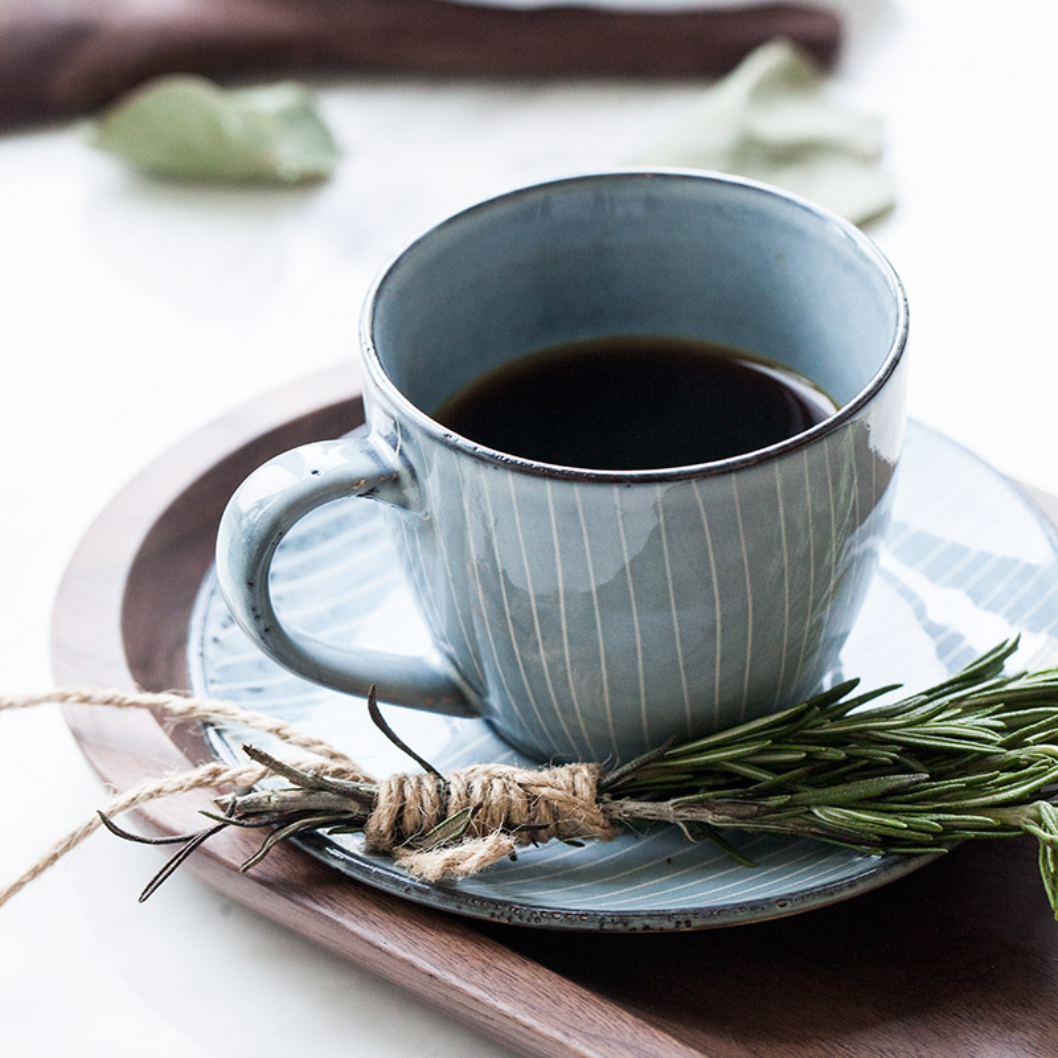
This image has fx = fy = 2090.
Prompt: camera distance: the black coffee less than the cup rim?
Response: no

Prompt: Looking at this photo, is the cup handle farther from the camera than point (704, 353)?
Response: no

Prompt: Estimate how far from the lens the twine knot is. Tell me briefly.
Response: 31.6 cm.

Prompt: dist the ceramic coffee cup located at (587, 541) to the twine knot located at (486, 812)? Tell me briefly.
Response: Roughly 4.7 cm.

